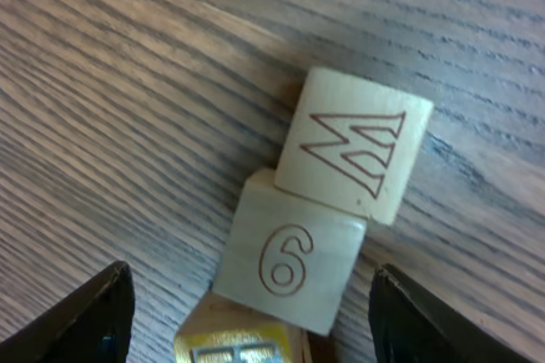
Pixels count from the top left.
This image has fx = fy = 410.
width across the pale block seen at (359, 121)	2.8 cm
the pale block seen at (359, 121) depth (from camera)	9.2 cm
